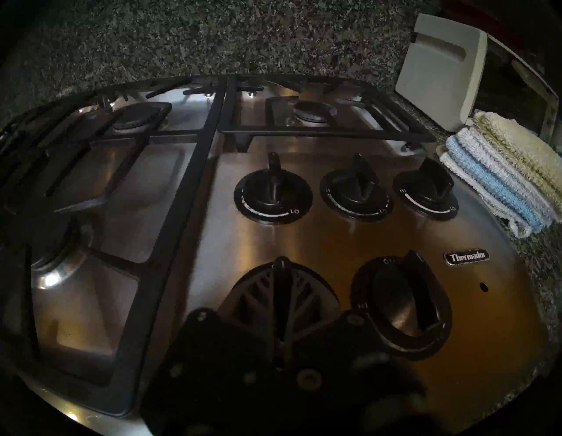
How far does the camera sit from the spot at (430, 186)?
about 0.184 meters
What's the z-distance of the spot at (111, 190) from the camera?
about 0.157 meters
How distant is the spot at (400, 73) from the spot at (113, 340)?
about 0.641 meters
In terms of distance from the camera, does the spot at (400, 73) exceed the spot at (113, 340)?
yes
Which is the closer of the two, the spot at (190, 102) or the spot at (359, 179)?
the spot at (359, 179)
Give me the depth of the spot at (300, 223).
about 0.168 meters
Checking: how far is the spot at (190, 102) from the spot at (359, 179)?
about 0.296 meters
